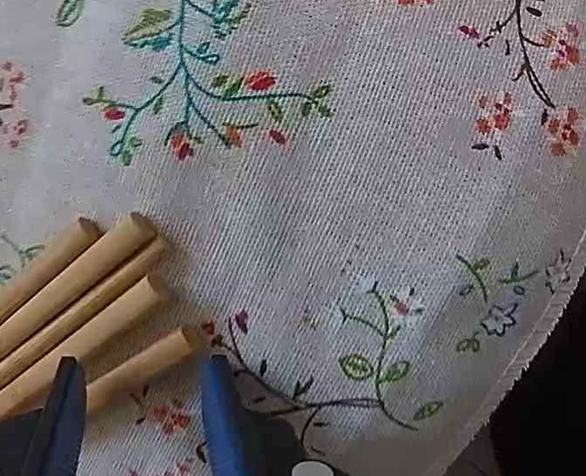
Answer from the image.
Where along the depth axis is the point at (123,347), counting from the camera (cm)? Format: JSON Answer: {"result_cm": 12.6}
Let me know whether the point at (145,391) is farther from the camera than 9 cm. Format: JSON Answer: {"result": true}
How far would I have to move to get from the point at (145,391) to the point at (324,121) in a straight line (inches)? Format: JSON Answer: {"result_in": 3.1}
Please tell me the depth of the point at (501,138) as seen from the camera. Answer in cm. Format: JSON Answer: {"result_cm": 11.0}
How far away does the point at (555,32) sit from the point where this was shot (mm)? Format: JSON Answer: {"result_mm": 104}
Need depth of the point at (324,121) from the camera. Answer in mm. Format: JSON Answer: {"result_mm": 115}
